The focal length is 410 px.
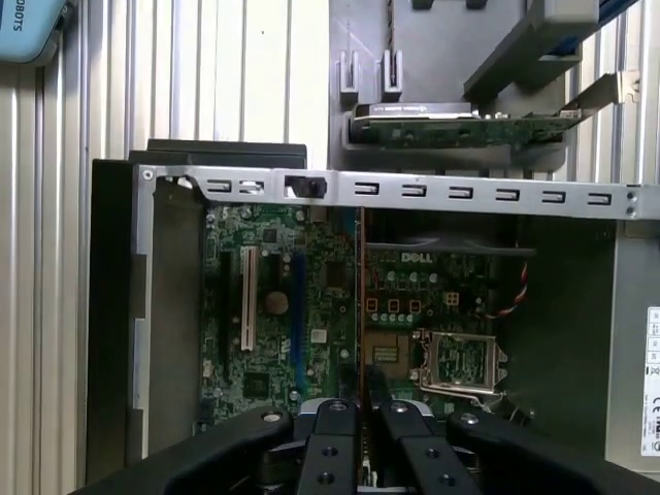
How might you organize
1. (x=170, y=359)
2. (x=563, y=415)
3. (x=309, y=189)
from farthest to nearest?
(x=170, y=359) > (x=563, y=415) > (x=309, y=189)

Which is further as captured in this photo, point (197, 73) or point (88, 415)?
point (197, 73)

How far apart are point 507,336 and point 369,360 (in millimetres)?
114

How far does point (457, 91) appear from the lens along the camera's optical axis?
1.147 ft

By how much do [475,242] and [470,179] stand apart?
35mm

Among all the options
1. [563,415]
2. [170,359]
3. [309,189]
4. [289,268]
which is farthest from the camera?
[289,268]

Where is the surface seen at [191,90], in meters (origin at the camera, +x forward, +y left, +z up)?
(0.355, 0.122, 0.142)

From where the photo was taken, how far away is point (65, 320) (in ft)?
1.18

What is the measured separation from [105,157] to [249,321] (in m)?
0.19

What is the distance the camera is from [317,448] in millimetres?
93

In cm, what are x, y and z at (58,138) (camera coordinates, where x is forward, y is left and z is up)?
(35.6, 24.1, 10.0)

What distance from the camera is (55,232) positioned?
1.173 feet

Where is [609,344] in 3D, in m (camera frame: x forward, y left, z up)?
(0.209, -0.145, -0.048)

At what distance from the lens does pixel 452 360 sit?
0.35 metres

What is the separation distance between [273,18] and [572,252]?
30.4 cm

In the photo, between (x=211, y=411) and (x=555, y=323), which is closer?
(x=555, y=323)

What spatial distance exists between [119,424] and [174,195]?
0.503 ft

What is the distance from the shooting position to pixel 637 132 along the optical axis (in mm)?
358

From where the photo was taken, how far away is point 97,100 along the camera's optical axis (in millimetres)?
355

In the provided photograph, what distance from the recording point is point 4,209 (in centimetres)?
35.7

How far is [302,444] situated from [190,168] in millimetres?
134

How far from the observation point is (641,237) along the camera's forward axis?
20.6cm

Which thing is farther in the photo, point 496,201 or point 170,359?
point 170,359
